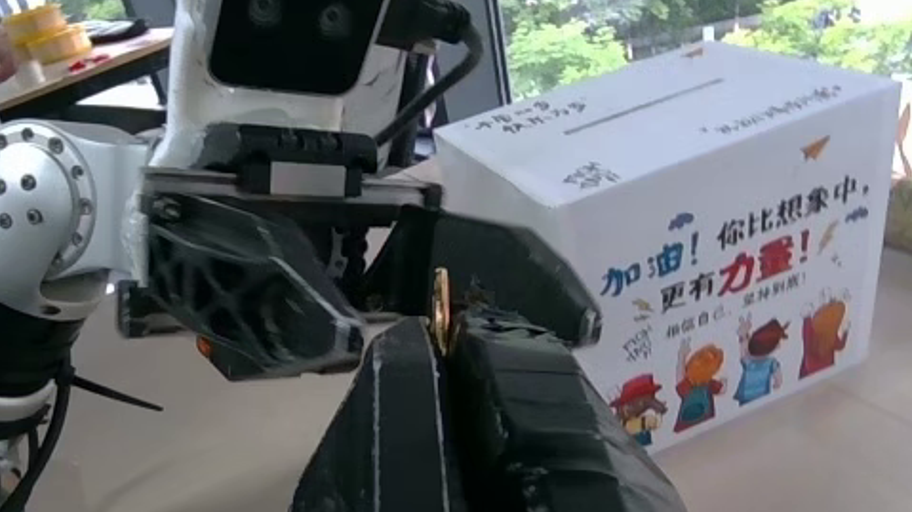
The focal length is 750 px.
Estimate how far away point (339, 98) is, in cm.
21.2
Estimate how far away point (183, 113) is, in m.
0.201
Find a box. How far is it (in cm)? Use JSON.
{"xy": [705, 181], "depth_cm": 34.9}
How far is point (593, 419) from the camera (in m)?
0.068
